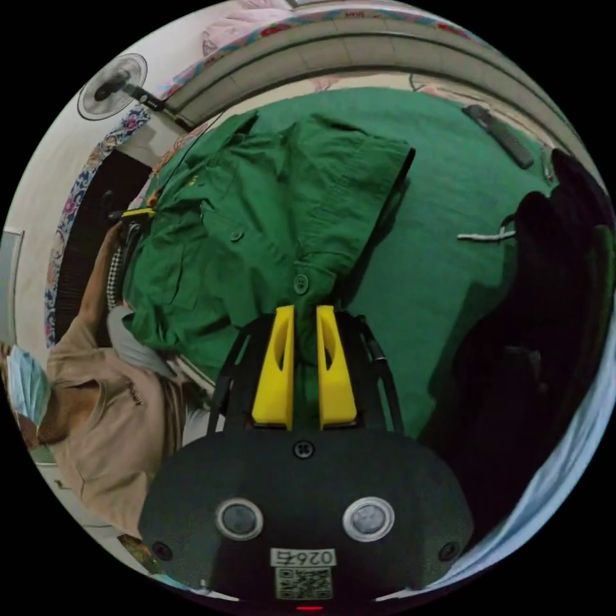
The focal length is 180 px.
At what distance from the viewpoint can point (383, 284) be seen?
0.31 m

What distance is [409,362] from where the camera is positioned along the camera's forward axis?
0.960ft

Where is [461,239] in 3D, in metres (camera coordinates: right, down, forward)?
(0.295, -0.139, 0.258)

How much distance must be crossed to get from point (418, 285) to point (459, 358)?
0.16 m

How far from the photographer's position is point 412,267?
289mm

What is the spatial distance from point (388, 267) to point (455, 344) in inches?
7.56

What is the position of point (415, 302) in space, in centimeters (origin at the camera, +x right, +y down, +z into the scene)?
(19.0, -1.6, 29.0)

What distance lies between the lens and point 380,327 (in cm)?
31.1

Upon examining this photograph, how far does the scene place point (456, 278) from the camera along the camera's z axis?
26.5 centimetres

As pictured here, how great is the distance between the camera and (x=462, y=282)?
0.26 m

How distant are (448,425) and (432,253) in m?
0.34

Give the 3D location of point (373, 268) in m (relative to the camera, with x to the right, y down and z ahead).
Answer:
(0.119, -0.079, 0.313)

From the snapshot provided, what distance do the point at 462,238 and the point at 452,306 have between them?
0.14 meters

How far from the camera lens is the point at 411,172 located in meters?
0.28

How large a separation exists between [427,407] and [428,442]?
3.44 inches

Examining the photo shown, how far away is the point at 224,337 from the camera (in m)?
0.42

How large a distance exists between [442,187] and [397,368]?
38.1cm

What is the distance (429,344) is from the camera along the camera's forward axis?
281mm
